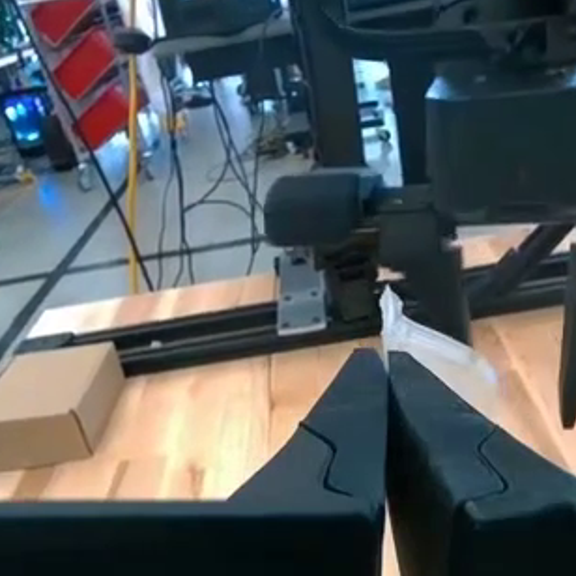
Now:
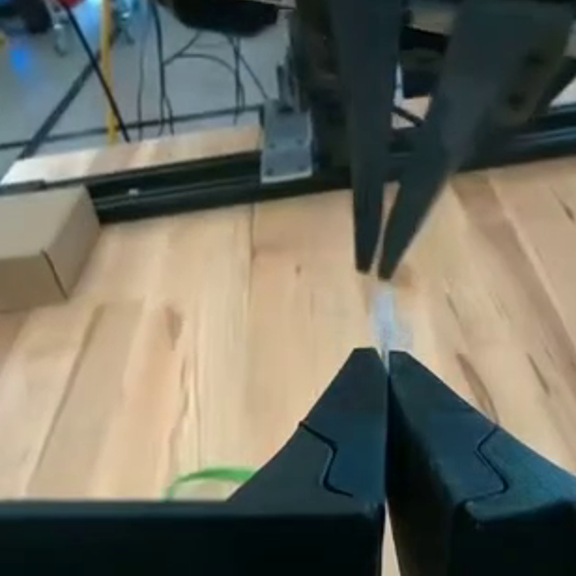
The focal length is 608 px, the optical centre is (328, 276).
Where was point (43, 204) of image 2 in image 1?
[73, 361]
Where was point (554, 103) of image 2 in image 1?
[554, 251]
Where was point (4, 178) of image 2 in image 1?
[33, 328]
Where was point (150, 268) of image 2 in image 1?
[172, 422]
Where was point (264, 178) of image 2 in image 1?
[280, 331]
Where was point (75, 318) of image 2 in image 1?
[100, 474]
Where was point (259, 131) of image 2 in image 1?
[275, 281]
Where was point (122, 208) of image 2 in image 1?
[145, 360]
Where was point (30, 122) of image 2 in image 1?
[52, 255]
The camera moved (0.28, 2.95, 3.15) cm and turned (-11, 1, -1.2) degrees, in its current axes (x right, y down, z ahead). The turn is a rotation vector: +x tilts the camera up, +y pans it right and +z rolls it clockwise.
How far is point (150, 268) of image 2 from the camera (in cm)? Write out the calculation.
Match in image 1: (172, 422)
Lens distortion: small
With the camera's turn undone = (172, 422) rotated by (11, -1, 1.2) degrees = (163, 300)
Shift in y = 300 - 268 = 32 px
Pixels from centre = 300 - 276 = 24 px
Depth = (focal length * move down - pixels from centre * move ahead) / shift = (608 * 2.95 - 24 * 3.15) / 32 = (1793.6 - 75.6) / 32 = 1718 / 32 = 53.7 cm
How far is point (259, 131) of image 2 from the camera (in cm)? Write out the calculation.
Match in image 1: (275, 281)
Lens distortion: small
With the camera's turn undone = (275, 281) rotated by (11, -1, 1.2) degrees = (264, 162)
Shift in y = 162 - 131 = 31 px
Pixels from centre = 162 - 276 = -114 px
Depth = (focal length * move down - pixels from centre * move ahead) / shift = (608 * 2.95 - (-114) * 3.15) / 31 = (1793.6 - (-359.1)) / 31 = 2152.7 / 31 = 69.4 cm
